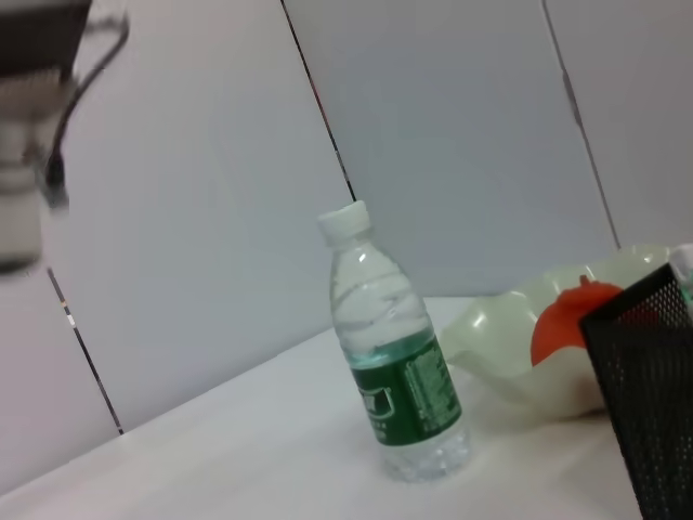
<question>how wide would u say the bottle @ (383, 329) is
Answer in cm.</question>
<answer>About 5.8 cm, judging by the image.</answer>
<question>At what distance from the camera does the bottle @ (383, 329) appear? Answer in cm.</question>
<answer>Approximately 40.5 cm.</answer>
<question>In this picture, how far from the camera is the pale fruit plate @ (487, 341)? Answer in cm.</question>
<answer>Approximately 53.4 cm.</answer>
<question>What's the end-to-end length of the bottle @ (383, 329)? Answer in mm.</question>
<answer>I'd guess 181 mm.</answer>
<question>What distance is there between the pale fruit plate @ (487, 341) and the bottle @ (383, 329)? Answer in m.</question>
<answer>Roughly 0.159 m in a straight line.</answer>
